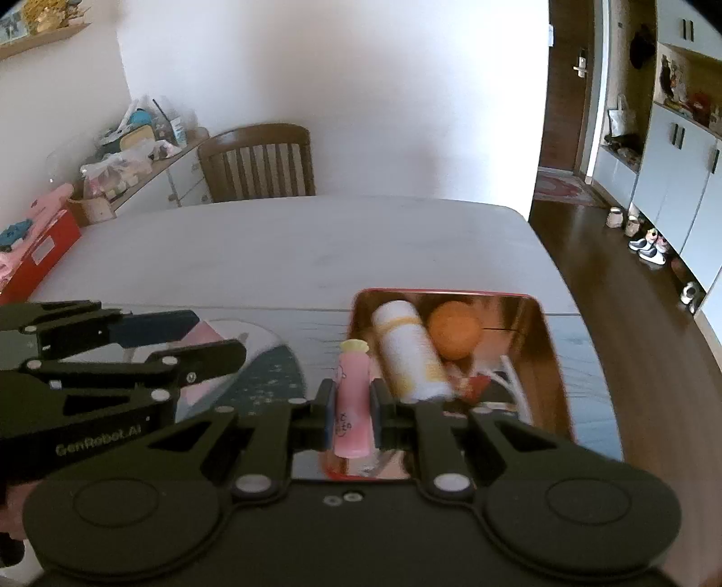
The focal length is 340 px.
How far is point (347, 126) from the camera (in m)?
1.08
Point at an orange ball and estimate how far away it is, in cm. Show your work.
Position in the image: (455, 327)
Opposite edges: (442, 304), (467, 355)
Apparent size = √((467 - 442)² + (355 - 304)²) = 57 px
Actual size ≈ 5.3 cm
Distance = focal length × actual size / apparent size = 340 × 5.3 / 57 = 31.6 cm
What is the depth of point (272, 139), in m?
1.06
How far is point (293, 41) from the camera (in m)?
0.86
